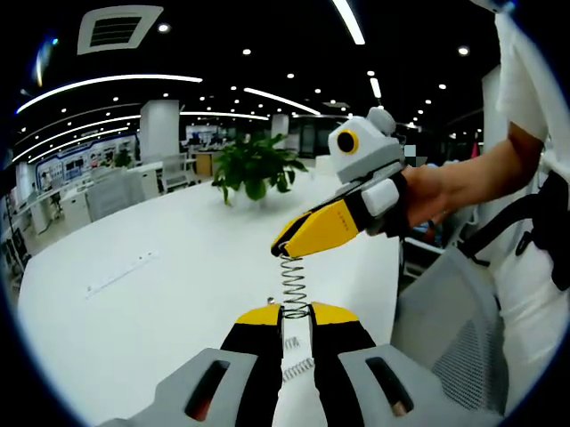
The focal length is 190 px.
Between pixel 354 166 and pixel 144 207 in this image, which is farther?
pixel 144 207

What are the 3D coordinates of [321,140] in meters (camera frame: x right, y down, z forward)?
(0.914, -2.342, 5.409)

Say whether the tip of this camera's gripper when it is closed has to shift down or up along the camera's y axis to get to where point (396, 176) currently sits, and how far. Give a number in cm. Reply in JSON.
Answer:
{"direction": "up", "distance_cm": 9.4}

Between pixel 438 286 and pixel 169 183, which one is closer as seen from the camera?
pixel 438 286

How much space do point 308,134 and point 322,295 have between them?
5.795 m

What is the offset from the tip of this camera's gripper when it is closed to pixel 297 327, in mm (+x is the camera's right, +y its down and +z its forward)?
(6, 129, 165)

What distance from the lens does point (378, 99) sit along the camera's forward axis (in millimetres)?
4083

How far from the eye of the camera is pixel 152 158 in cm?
296.8

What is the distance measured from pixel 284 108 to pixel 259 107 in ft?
2.861

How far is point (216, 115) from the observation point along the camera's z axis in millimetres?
5378

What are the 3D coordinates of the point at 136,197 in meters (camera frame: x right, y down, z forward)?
(-1.132, -0.142, 1.027)

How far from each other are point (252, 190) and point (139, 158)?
573.1 centimetres

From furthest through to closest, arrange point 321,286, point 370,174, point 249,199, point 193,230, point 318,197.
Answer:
point 318,197
point 249,199
point 193,230
point 321,286
point 370,174

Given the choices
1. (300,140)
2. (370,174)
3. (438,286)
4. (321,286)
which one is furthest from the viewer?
(300,140)

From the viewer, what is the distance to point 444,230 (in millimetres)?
893

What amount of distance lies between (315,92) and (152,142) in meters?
4.788

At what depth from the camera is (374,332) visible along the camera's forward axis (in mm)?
263

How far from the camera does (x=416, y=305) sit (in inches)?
10.53

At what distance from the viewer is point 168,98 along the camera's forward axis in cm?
380.7

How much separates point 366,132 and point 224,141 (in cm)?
643.5

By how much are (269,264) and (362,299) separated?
0.229 meters

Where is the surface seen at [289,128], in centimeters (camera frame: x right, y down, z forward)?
(-9.8, -282.2, 553.2)

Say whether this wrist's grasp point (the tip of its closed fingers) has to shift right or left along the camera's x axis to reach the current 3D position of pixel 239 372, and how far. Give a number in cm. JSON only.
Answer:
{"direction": "left", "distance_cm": 2.1}

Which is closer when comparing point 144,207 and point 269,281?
point 269,281

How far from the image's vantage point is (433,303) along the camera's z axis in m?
0.230

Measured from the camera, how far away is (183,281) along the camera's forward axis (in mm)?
354

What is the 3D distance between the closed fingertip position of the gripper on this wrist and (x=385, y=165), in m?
0.152
